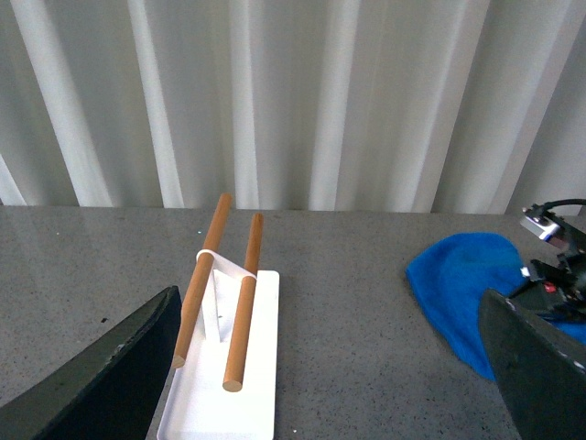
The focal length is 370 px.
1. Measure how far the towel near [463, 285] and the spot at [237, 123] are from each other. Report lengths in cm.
43.5 cm
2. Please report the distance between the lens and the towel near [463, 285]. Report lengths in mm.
525 mm
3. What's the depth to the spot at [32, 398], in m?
0.061 m
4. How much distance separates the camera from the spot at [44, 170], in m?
0.671 m
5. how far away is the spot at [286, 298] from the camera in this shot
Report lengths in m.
0.498 m
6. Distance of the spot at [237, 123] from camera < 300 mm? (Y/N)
N
